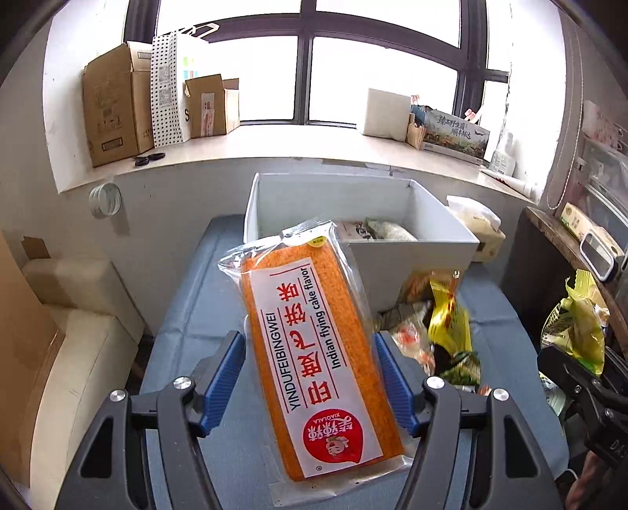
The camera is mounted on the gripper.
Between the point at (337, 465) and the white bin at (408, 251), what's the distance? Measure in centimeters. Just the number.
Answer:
21.8
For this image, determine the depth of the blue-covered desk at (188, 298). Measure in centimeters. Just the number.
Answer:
31.7
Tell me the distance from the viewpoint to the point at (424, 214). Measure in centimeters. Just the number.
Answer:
37.9
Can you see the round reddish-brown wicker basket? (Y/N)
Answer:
N
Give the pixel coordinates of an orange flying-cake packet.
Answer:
(314, 353)
